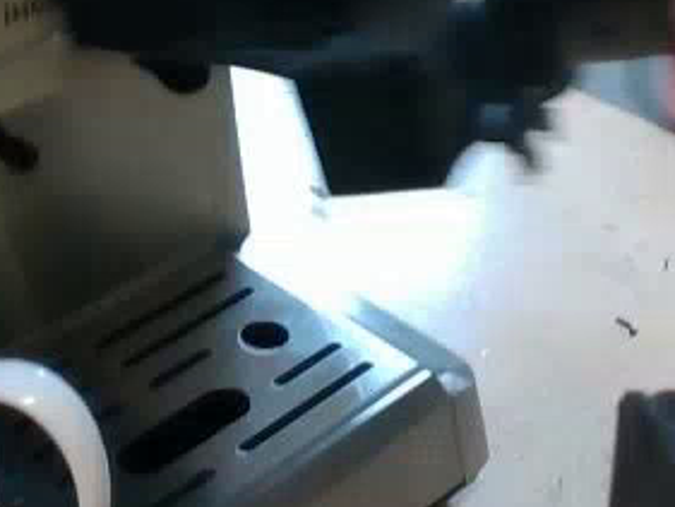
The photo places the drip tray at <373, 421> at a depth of 509mm.
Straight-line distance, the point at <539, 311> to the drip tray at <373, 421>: 173mm.
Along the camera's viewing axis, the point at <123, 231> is 547mm out.
